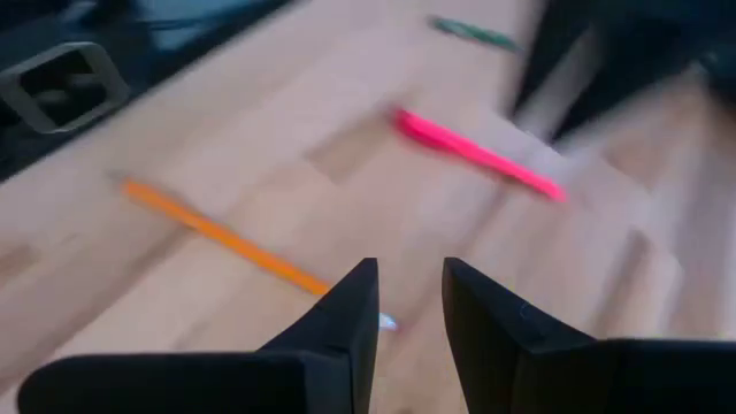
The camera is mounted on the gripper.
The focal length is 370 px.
range to point (374, 76)	28.6 centimeters
depth to point (372, 93)	27.9 centimeters
viewer distance to point (560, 62)	11.4 centimeters
